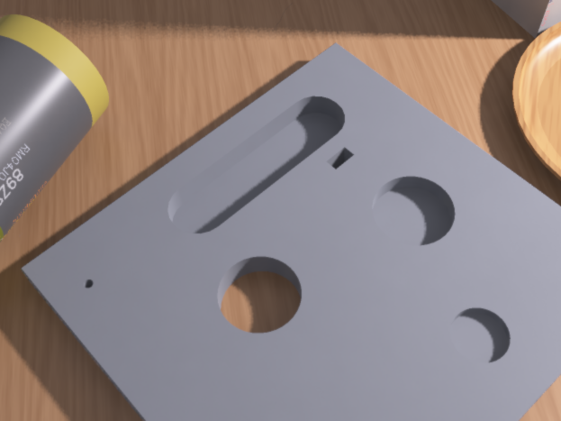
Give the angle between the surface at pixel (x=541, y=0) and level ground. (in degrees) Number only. 90
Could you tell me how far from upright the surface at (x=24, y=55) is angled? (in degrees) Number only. 71
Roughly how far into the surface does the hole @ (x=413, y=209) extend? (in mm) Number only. 9
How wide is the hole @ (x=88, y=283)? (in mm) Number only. 4
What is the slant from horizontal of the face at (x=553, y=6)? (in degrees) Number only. 90
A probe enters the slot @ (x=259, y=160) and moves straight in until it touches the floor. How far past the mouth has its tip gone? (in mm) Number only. 13
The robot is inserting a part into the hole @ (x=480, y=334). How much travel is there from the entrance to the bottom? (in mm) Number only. 5
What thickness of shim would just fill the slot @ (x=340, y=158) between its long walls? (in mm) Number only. 7
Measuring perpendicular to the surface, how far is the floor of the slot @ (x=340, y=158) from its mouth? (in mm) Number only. 13
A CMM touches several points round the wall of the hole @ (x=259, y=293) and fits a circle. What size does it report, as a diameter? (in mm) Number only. 37
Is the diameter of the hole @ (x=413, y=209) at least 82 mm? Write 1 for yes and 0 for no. 0
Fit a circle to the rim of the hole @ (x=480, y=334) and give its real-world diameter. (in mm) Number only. 25
